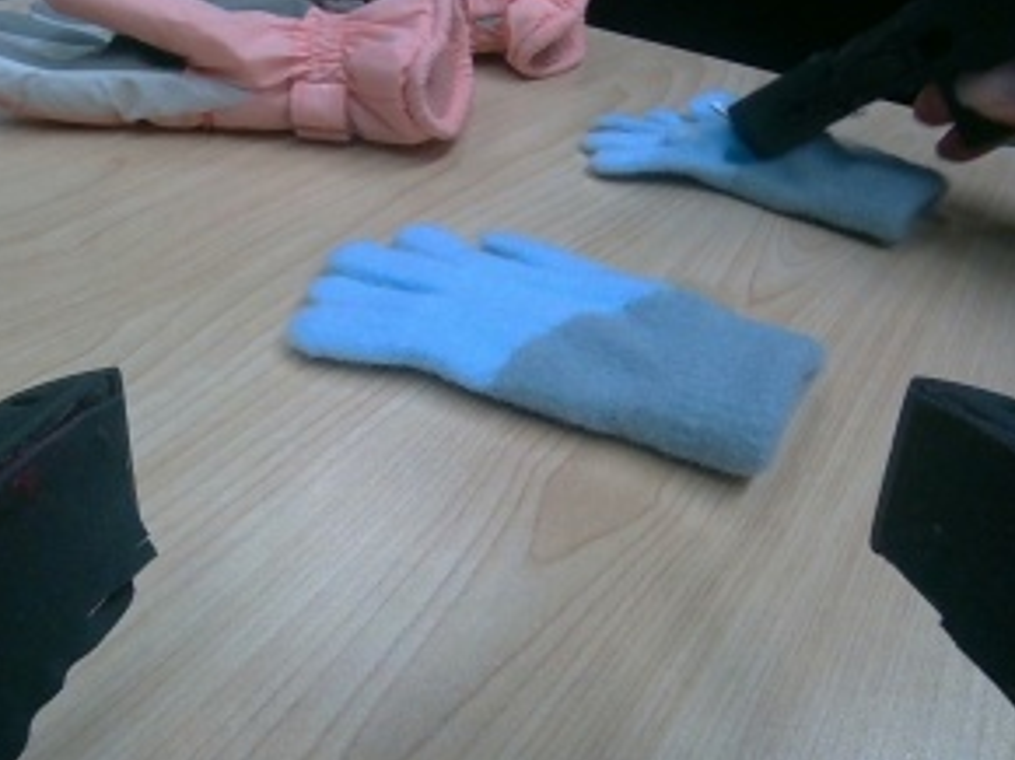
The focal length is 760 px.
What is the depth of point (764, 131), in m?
0.283
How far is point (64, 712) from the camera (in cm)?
12.7
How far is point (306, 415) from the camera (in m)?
0.187
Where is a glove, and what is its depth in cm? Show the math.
Location: (565, 337)
Opposite edges: (328, 271), (797, 403)
Span in the image = √((797 − 328)² + (403 − 271)²) = 487 px
Real span ≈ 13.0 cm
Distance from the camera = focal length × real span ÷ span in the image = 760 × 13.0 ÷ 487 = 20.3 cm
